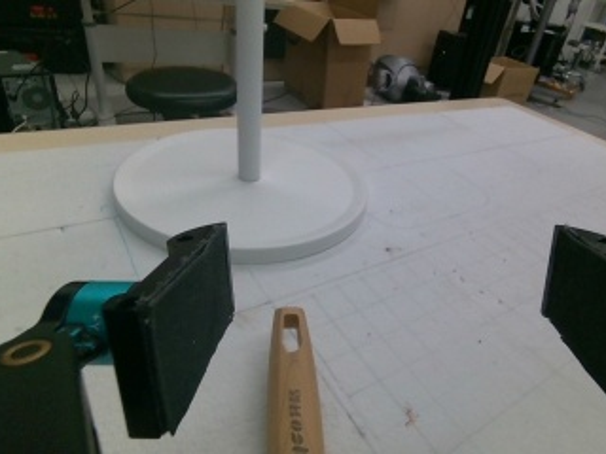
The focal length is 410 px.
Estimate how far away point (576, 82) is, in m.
3.964
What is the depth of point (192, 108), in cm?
113.5
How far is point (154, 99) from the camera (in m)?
1.116
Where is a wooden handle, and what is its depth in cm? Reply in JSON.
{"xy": [294, 398], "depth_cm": 17.9}
